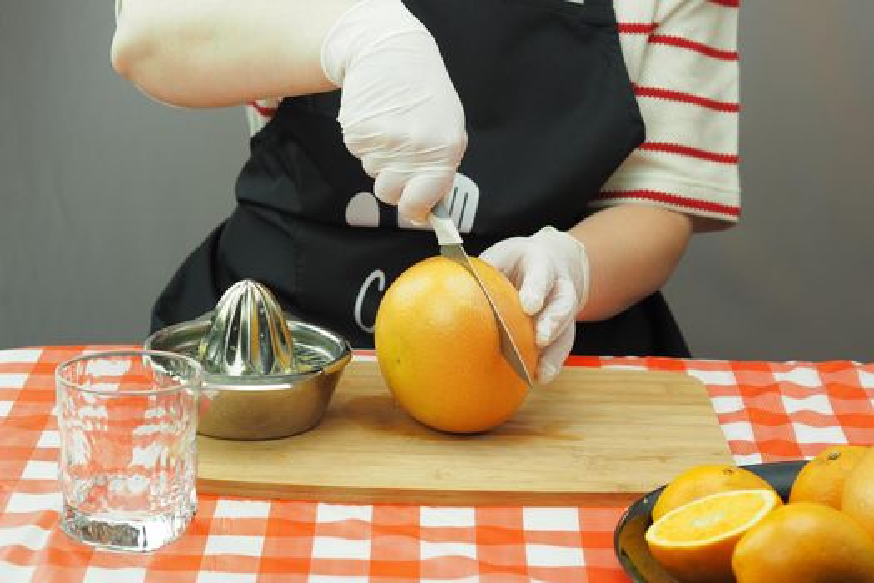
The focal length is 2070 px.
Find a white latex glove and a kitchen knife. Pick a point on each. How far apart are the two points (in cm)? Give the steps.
White latex glove: at (546, 289), depth ~ 141.1 cm
Kitchen knife: at (465, 262), depth ~ 137.2 cm
Difference in the image plane ~ 5.9 cm
Depth difference = 141.1 - 137.2 = 3.9 cm
Distance = sqrt(difference in the image plane**2 + depth difference**2) = sqrt(5.9**2 + 3.9**2) = 7.1 cm
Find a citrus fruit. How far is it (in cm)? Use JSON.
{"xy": [451, 345], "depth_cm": 134.1}
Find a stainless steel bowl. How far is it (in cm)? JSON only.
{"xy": [263, 390], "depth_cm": 132.4}
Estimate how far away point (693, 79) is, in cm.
175.3
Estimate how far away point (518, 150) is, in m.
1.671
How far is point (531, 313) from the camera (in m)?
1.391
